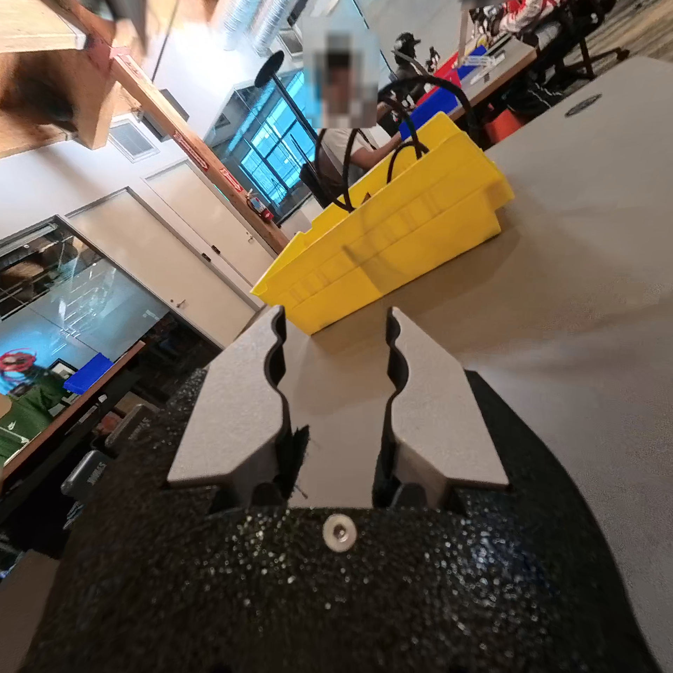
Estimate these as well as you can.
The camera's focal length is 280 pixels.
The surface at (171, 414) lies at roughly 7.6 cm from the camera.
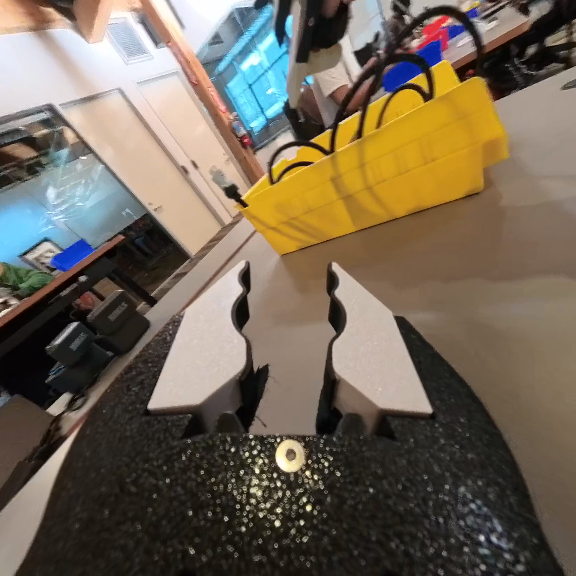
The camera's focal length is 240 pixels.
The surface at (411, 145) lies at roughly 22.9 cm from the camera.
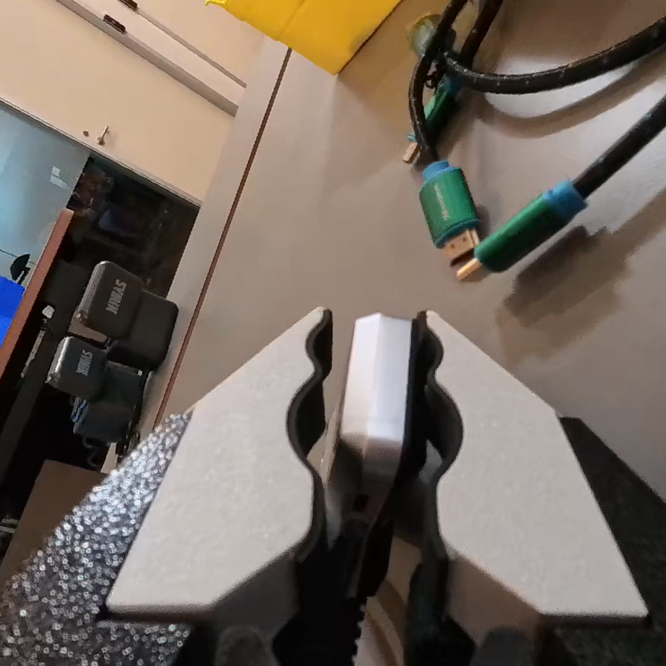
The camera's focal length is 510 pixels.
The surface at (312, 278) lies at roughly 30.7 cm from the camera.
